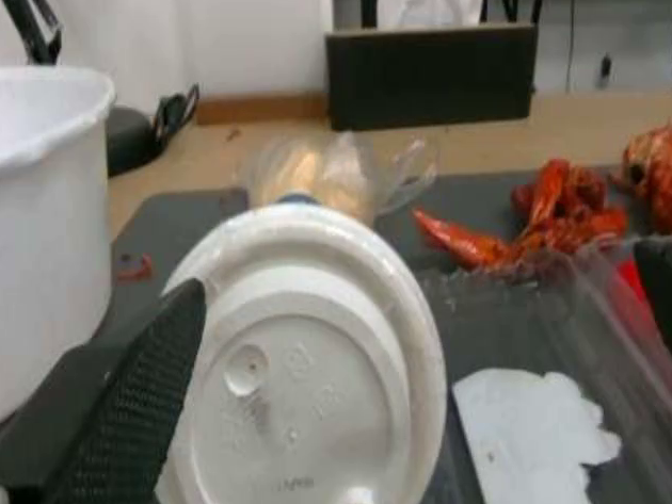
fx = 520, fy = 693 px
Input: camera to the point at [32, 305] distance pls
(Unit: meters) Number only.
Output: 0.225
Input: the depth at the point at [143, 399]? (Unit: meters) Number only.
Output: 0.094
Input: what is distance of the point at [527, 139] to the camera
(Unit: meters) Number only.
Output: 0.495
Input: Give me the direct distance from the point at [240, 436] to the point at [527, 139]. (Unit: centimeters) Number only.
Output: 43.5
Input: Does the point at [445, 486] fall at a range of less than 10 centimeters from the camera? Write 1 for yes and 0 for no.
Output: 0
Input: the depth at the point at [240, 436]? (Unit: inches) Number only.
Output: 5.2
